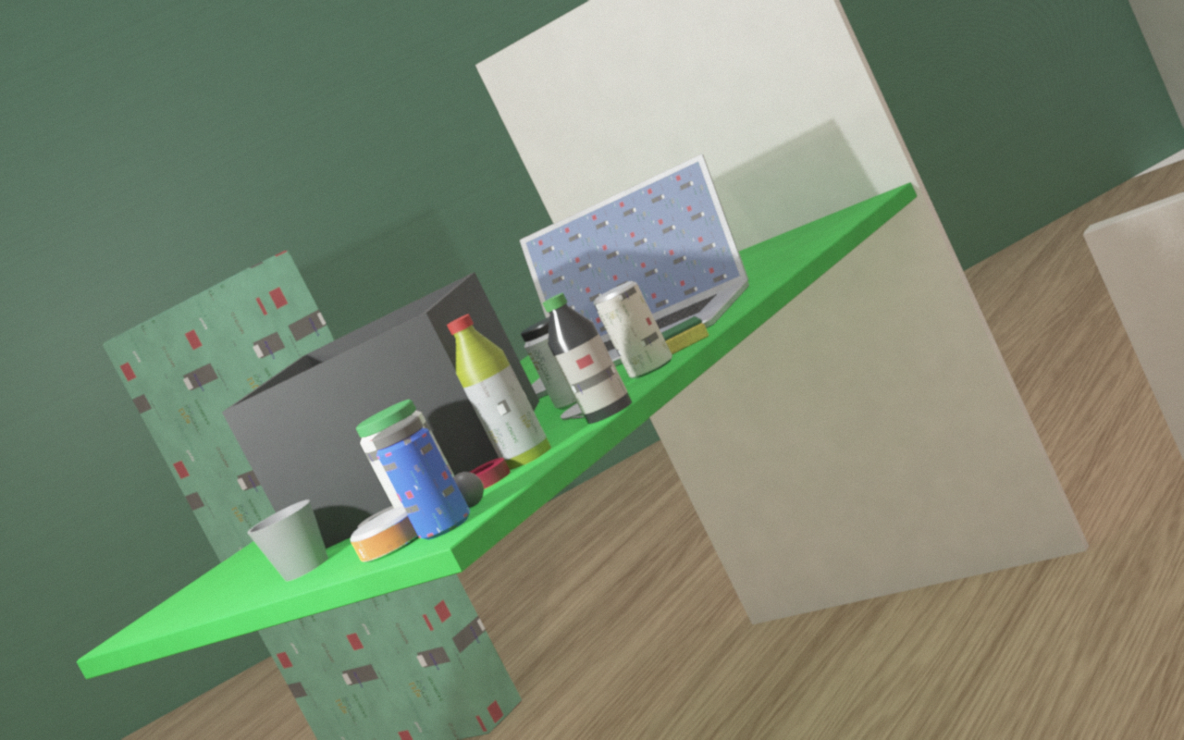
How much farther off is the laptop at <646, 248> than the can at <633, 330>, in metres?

I'd say 0.44 m.

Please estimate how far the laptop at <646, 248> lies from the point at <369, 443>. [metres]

About 0.83 m, straight-line.

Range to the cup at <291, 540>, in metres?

I'd estimate 1.95 m.

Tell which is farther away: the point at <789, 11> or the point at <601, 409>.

Probably the point at <789, 11>.

